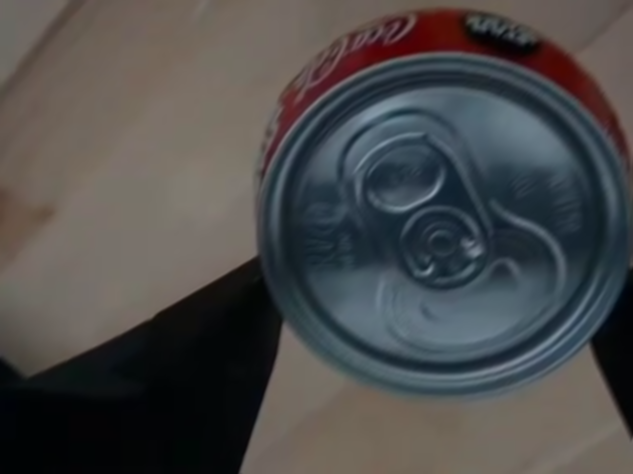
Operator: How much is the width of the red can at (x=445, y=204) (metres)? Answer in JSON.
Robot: {"answer_m": 0.056}
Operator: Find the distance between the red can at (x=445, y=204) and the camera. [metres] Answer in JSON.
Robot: {"answer_m": 0.077}
